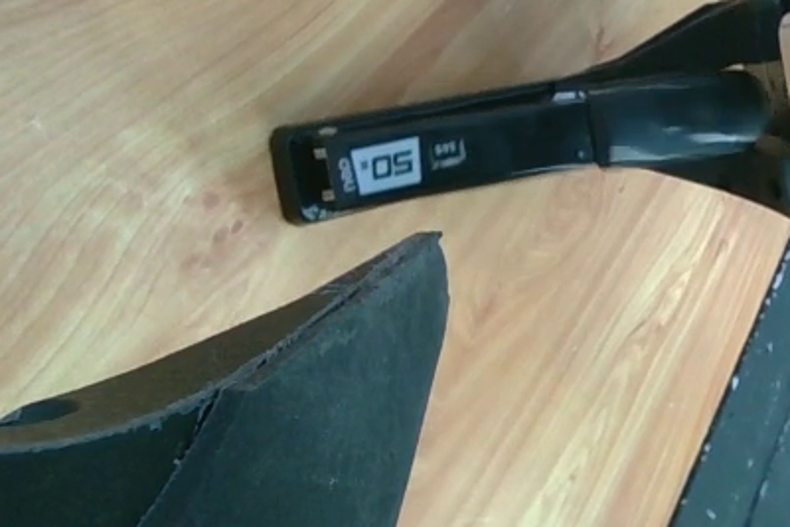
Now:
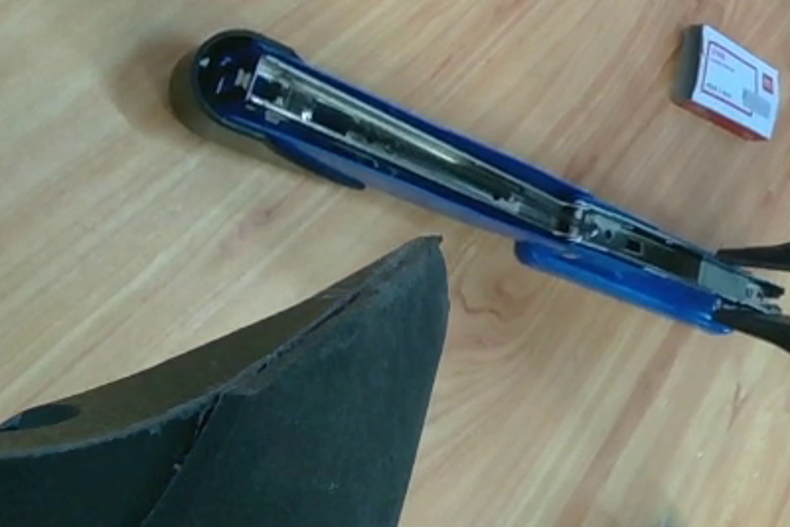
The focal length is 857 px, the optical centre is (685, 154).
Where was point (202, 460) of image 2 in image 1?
on the gripper
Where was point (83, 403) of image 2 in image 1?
on the gripper
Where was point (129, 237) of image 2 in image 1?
out of view
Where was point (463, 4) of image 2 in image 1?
out of view
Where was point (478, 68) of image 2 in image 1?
out of view
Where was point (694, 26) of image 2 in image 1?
out of view
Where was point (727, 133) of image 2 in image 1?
out of view
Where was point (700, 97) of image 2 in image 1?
out of view
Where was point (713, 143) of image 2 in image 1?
out of view
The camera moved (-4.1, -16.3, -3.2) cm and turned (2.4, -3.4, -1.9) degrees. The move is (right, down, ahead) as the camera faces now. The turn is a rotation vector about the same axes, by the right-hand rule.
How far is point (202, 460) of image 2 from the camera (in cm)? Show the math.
In image 1: it moves with the camera, so can't triangulate
Depth ~ 7.2 cm
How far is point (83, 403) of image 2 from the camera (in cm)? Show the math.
In image 1: it moves with the camera, so can't triangulate
Depth ~ 7.8 cm
